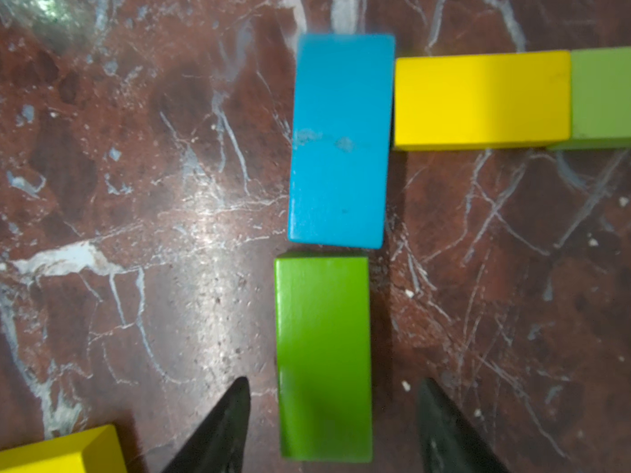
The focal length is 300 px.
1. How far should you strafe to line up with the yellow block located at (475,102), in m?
0.041 to the right
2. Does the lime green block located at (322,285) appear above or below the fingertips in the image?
above
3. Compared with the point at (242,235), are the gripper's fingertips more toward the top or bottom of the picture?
bottom
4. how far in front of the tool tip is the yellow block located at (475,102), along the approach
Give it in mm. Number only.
32
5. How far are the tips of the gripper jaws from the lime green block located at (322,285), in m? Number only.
0.031
